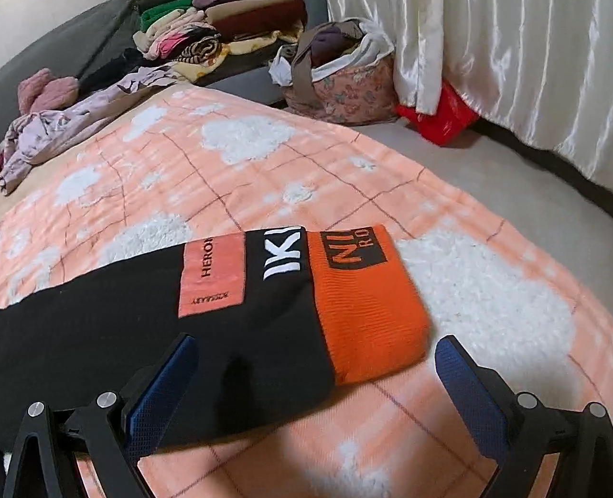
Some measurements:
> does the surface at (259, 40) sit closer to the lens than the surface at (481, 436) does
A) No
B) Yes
A
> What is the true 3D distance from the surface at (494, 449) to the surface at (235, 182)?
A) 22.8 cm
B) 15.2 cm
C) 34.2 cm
A
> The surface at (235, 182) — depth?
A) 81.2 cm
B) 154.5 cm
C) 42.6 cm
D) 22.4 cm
D
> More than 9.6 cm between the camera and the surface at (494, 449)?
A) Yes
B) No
B
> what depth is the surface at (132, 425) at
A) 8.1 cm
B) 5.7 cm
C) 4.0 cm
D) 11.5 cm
B
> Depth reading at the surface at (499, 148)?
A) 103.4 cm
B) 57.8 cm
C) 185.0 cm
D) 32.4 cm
A
